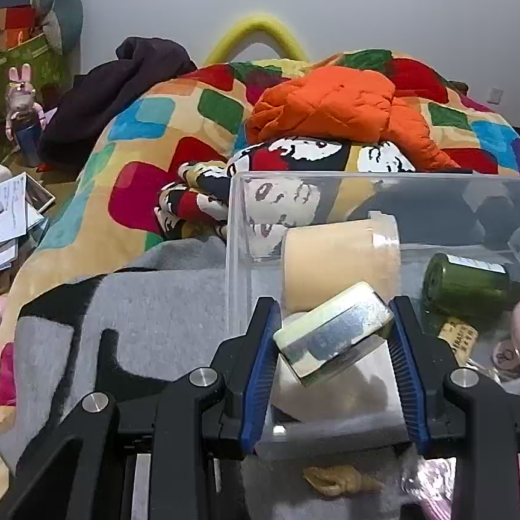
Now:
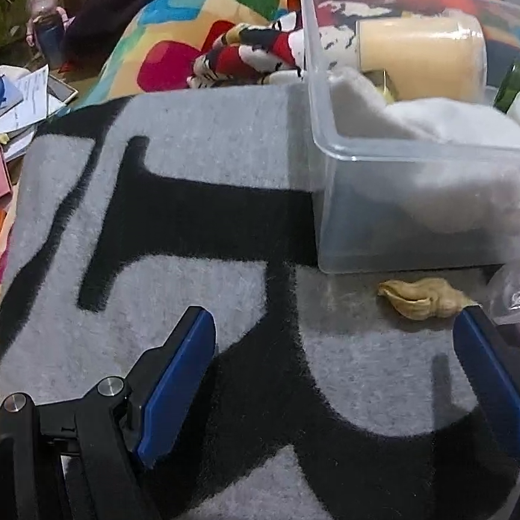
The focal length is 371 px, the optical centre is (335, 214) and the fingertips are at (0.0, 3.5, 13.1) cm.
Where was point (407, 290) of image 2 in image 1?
[323, 476]
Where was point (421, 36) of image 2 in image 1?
[340, 247]
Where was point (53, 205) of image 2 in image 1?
[49, 392]
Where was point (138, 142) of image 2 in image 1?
[109, 336]
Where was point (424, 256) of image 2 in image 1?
[340, 444]
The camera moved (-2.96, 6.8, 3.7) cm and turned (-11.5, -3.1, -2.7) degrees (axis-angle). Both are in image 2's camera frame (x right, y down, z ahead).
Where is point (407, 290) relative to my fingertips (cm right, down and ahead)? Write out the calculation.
In image 1: (323, 476)
Lens distortion: too large to triangulate
Estimated depth ≈ 13.5 cm
Right of the camera ≈ 2.7 cm
Down from the camera ≈ 2.9 cm
Offset = (right, down, depth) - fingertips = (2.7, 2.9, 13.5) - (0.0, 3.5, 13.1) = (2.7, -0.6, 0.4) cm
Would closing now pinch that exact spot? maybe
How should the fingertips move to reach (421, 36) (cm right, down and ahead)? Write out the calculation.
In image 1: (340, 247)
Lens distortion: too large to triangulate
Estimated depth ≈ 16.7 cm
Right of the camera ≈ 4.3 cm
Down from the camera ≈ -8.9 cm
Offset = (right, down, depth) - fingertips = (4.3, -8.9, 16.7) - (0.0, 3.5, 13.1) = (4.3, -12.4, 3.6) cm
Would closing now pinch that exact spot? no
